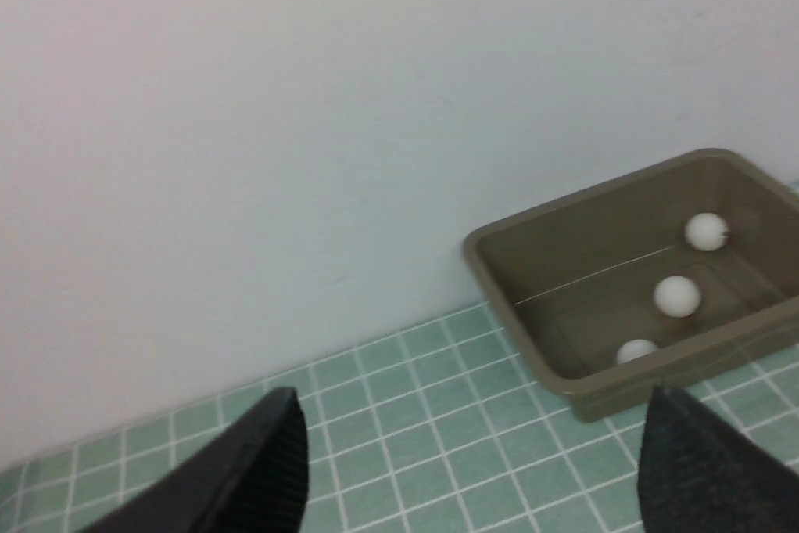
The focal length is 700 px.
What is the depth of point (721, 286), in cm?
69.7
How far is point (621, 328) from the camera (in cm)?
67.9
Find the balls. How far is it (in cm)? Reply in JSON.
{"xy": [677, 296], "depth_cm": 65.7}
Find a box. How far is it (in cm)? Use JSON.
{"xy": [744, 354], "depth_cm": 61.1}
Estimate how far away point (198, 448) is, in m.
0.674
